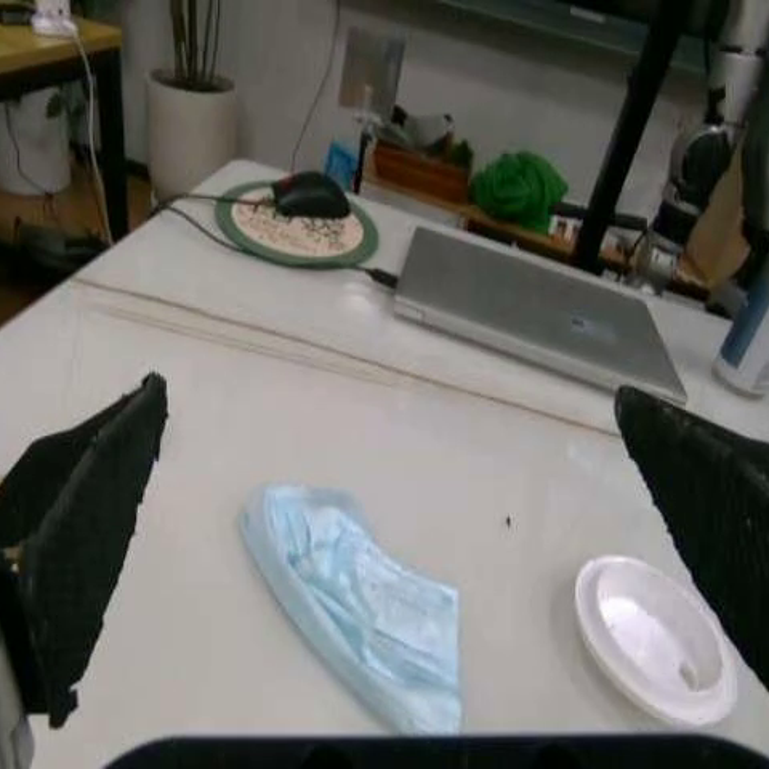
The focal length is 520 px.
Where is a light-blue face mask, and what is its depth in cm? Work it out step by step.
Location: (380, 624)
Edge pixels: (317, 651), (401, 567)
Apparent size = √((401 - 317)² + (651 - 567)²) = 119 px
True size ≈ 7.4 cm
Distance = focal length × true size / apparent size = 520 × 7.4 / 119 = 32.3 cm
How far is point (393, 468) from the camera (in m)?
0.413
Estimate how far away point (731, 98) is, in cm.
76.2
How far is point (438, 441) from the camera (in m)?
0.444
